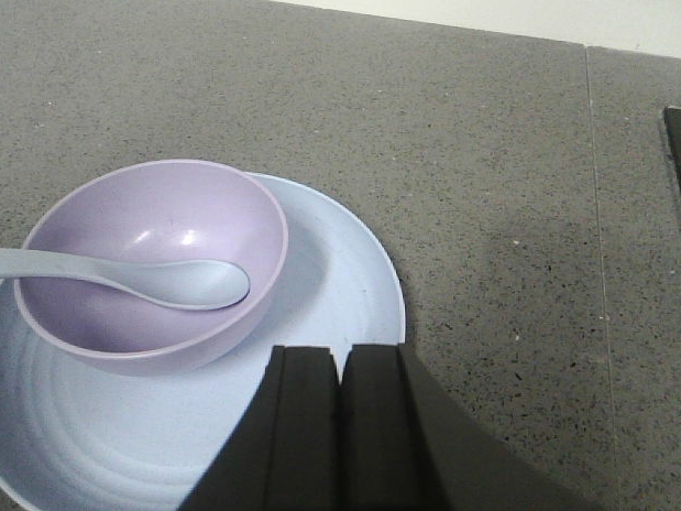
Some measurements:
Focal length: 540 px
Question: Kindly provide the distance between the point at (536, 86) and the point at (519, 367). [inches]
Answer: 11.6 inches

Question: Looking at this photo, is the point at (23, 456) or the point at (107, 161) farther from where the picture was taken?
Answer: The point at (107, 161)

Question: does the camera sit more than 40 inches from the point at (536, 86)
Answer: No

